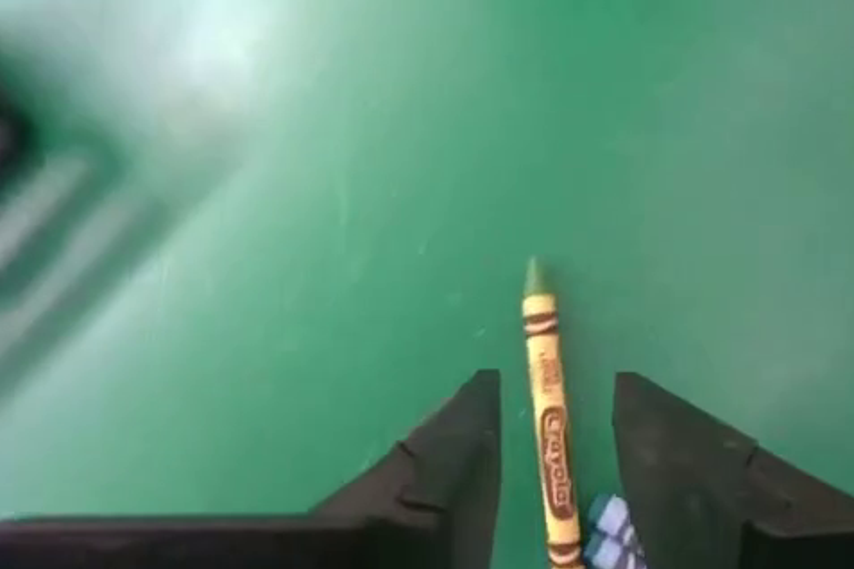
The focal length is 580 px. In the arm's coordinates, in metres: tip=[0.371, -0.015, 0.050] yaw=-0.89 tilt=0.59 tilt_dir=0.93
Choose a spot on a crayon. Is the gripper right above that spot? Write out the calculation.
Crayon: pixel (539, 306)
Spot straight below the gripper: (576, 405)
Error right in the image ≈ -0.009 m
Error up in the image ≈ 0.027 m
Image right, in the arm's axes = (cos(yaw), sin(yaw)) = (cos(-0.89), sin(-0.89)) = (0.629, -0.777)
Image up, in the arm's axes = (-sin(yaw), cos(yaw)) = (0.777, 0.629)
Move = error right × image right + error up × image up = -0.009 × (0.629, -0.777) + 0.027 × (0.777, 0.629) = (0.015, 0.024) m
Target = tip + move = (0.371, -0.015) + (0.015, 0.024) = (0.386, 0.009) m
Length of the move = √(0.015² + 0.024²) = 0.028 m
Lined up (within 0.02 m)? 0.028 ≥ 0.02, so no
